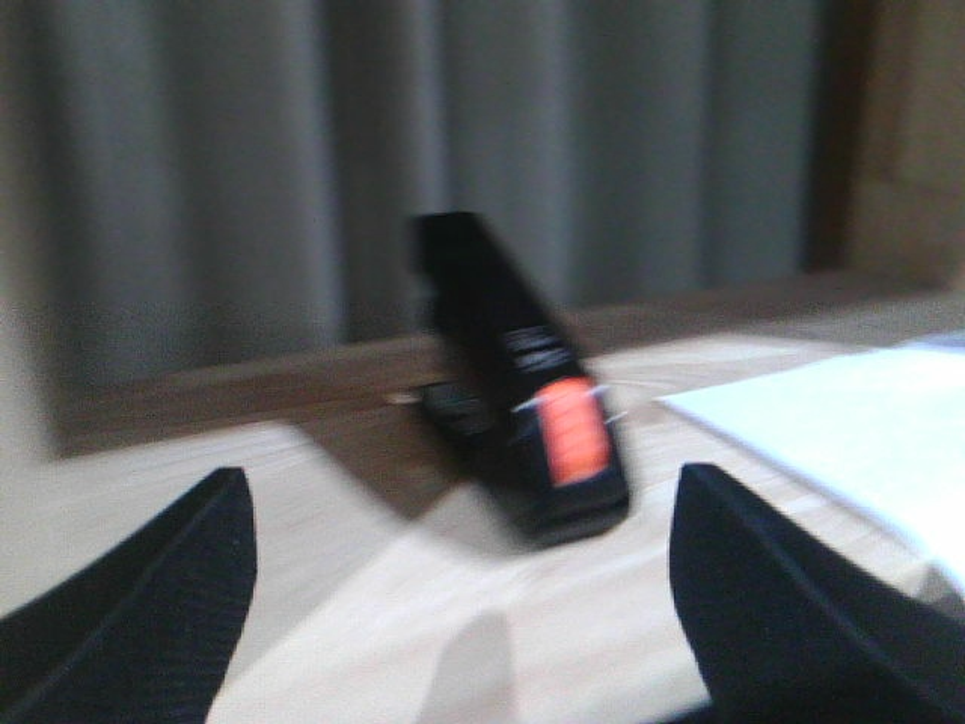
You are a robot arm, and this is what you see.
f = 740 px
Would the black stapler be described as being to the right of the gripper?
A) Yes
B) No
A)
In the photo, does the paper @ (866, 426) lie right or left of the black stapler?
A) left
B) right
B)
